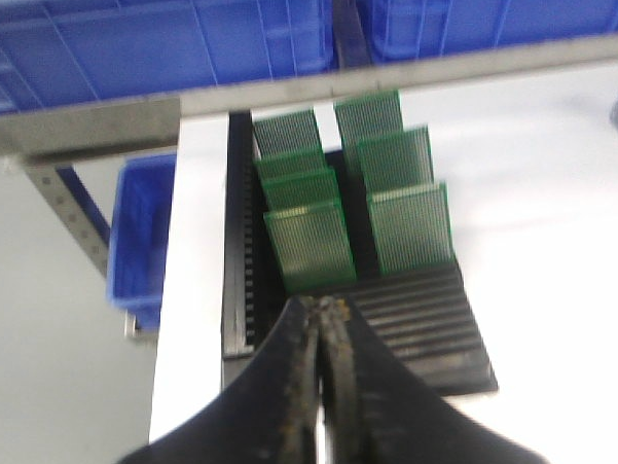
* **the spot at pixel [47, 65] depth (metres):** 0.54
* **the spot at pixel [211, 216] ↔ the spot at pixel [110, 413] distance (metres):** 0.80
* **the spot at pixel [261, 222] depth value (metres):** 0.41
